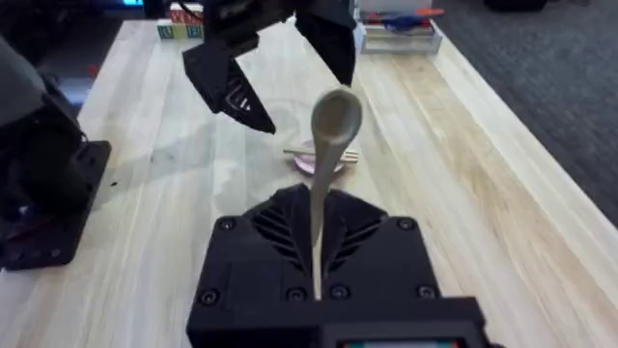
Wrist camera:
does point 190,183 sit closer to the lens than point 478,39 does
Reply YES or NO. Answer: YES.
Which is more close to camera, point 106,64 or point 65,300? Answer: Point 65,300.
Based on this photo, what's the distance between point 455,27 and point 105,309 in cm? Answer: 338.5 cm.
